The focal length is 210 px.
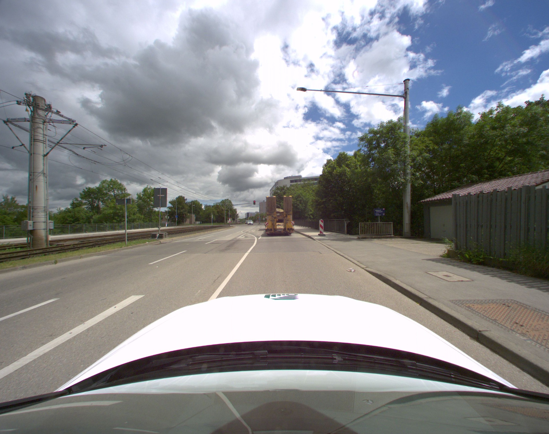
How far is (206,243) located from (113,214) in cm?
3684

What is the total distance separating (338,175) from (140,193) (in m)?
46.1

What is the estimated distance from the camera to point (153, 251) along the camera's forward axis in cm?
1054

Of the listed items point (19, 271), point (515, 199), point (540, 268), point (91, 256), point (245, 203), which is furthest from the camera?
point (245, 203)

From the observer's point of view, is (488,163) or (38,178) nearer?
(38,178)

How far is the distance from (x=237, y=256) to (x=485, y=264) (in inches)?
306

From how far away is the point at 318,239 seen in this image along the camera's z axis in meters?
13.7

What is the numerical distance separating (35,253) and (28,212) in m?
54.9

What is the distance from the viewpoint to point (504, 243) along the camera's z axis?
507 centimetres

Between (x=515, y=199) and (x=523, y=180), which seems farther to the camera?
(x=523, y=180)

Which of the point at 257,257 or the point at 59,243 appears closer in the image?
the point at 257,257

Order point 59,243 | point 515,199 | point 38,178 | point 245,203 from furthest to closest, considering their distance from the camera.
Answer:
point 245,203 > point 59,243 > point 38,178 > point 515,199

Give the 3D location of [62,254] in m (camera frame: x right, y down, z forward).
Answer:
(-10.01, 1.78, 9.52)

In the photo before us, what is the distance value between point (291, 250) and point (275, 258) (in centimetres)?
221

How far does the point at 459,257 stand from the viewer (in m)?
6.25

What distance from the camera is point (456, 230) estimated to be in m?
6.67

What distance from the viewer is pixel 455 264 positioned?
5.64m

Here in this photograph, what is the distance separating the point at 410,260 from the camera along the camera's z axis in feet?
21.0

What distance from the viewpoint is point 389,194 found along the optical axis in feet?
48.9

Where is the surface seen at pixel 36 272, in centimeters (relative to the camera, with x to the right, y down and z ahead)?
(-735, 171, 625)

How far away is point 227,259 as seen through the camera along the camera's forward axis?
791 cm

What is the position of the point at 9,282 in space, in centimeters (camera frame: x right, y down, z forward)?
(-702, 172, 537)

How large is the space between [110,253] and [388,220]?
56.6 ft
